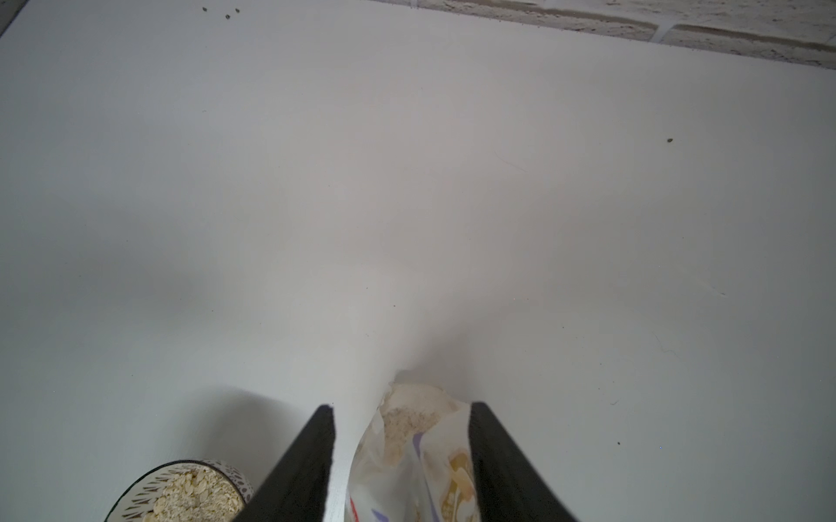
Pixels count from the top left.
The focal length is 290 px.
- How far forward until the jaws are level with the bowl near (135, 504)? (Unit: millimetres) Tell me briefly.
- Looks like 54 mm.
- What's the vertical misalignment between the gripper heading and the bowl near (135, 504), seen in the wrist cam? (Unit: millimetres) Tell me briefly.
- 166 mm down in the tool frame.
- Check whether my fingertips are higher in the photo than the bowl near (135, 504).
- Yes.
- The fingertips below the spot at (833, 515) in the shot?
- No.
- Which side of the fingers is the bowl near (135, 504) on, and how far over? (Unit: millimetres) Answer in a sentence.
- My estimate is 203 mm left.
